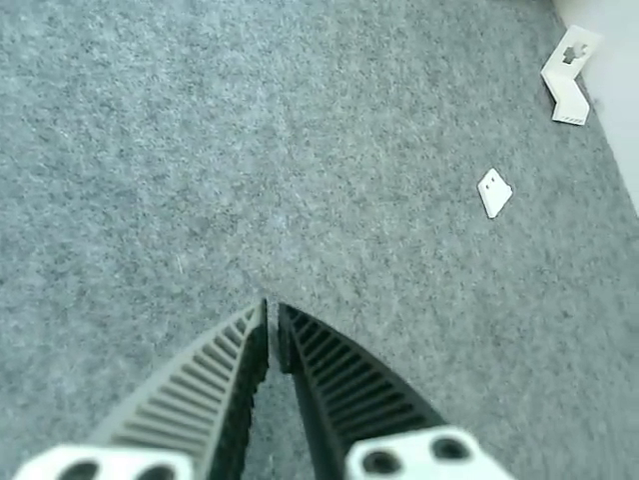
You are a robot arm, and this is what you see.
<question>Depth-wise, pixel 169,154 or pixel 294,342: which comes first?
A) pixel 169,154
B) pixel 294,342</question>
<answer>B</answer>
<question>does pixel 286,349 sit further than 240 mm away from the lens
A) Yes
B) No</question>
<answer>B</answer>
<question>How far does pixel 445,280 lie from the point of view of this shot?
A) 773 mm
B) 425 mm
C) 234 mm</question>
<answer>C</answer>
